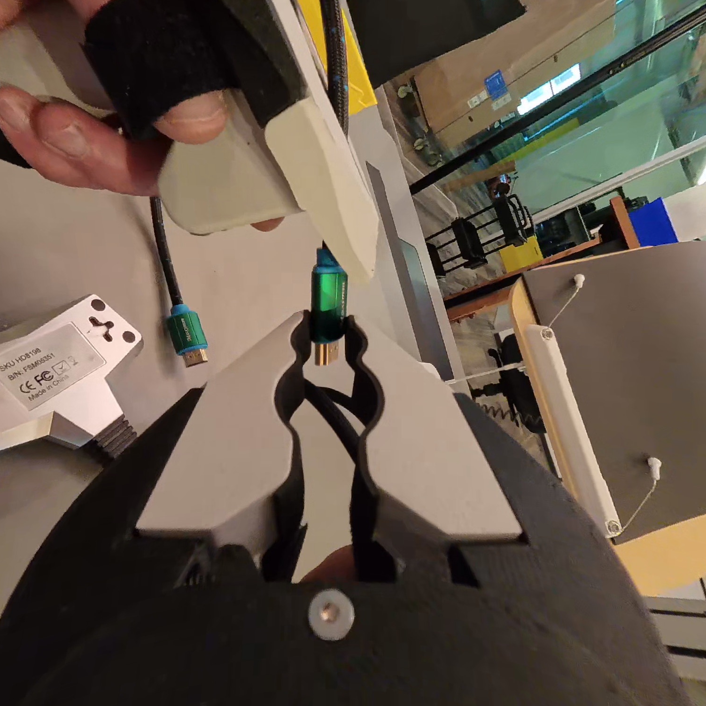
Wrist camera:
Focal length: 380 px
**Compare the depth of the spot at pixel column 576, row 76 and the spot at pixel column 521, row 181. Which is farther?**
The spot at pixel column 521, row 181.

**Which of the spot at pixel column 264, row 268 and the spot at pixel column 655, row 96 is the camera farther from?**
The spot at pixel column 655, row 96.

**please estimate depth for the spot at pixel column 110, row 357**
191 mm.

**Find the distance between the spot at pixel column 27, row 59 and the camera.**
108 mm.

